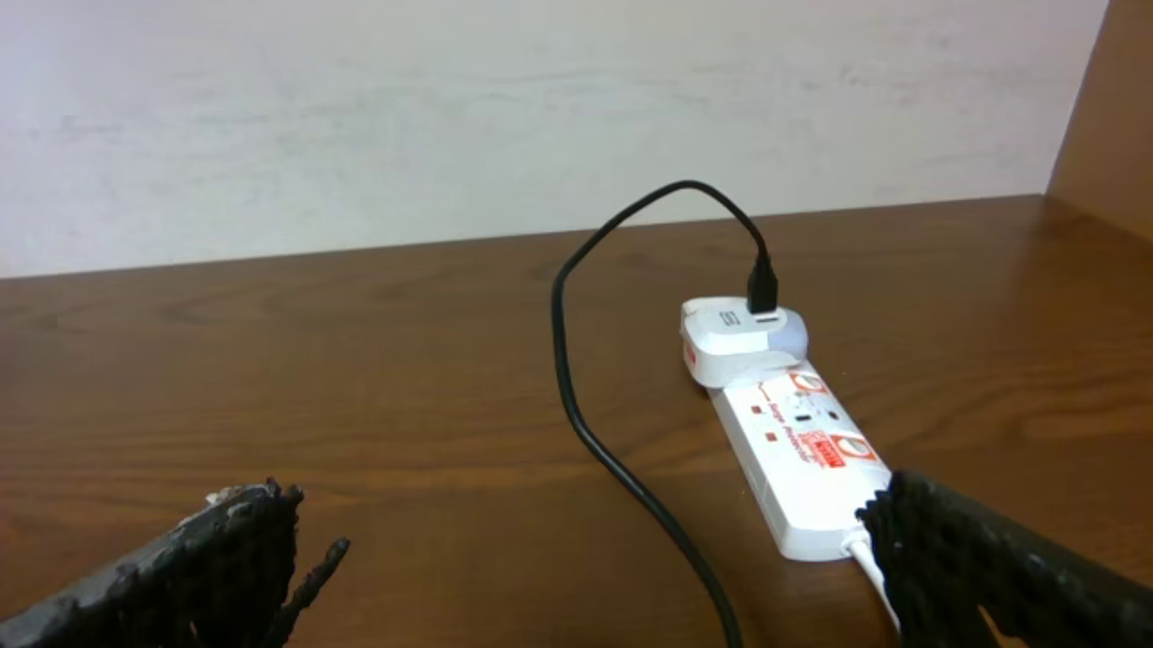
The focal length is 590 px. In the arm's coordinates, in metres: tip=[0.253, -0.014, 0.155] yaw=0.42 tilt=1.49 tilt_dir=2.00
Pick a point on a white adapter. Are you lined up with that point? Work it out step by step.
White adapter: at (739, 333)
Spot straight below the gripper: below the image
Gap right in the image ≈ 0.088 m
Gap up in the image ≈ 0.230 m
Image right, in the arm's axes = (cos(yaw), sin(yaw)) = (cos(0.42), sin(0.42)) = (0.913, 0.408)
Image up, in the arm's axes = (-sin(yaw), cos(yaw)) = (-0.408, 0.913)
Move = gap right * image right + gap up * image up = 0.088 * (0.913, 0.408) + 0.230 * (-0.408, 0.913) = (-0.013, 0.246) m
Goal = tip + move = (0.253, -0.014) + (-0.013, 0.246) = (0.240, 0.232) m
Length of the move = sqrt((-0.013)^2 + 0.246^2) = 0.246 m
Lined up (within 0.02 m)? 0.246 >= 0.02, so no
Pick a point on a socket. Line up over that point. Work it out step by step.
Socket: at (793, 441)
Spot straight below the gripper: below the image
Gap right in the image ≈ 0.106 m
Gap up in the image ≈ 0.173 m
Image right, in the arm's axes = (cos(yaw), sin(yaw)) = (cos(0.42), sin(0.42)) = (0.913, 0.408)
Image up, in the arm's axes = (-sin(yaw), cos(yaw)) = (-0.408, 0.913)
Move = gap right * image right + gap up * image up = 0.106 * (0.913, 0.408) + 0.173 * (-0.408, 0.913) = (0.026, 0.201) m
Goal = tip + move = (0.253, -0.014) + (0.026, 0.201) = (0.279, 0.187) m
Length of the move = sqrt(0.026^2 + 0.201^2) = 0.203 m
Lined up before moving (within 0.02 m)? 0.203 >= 0.02, so no
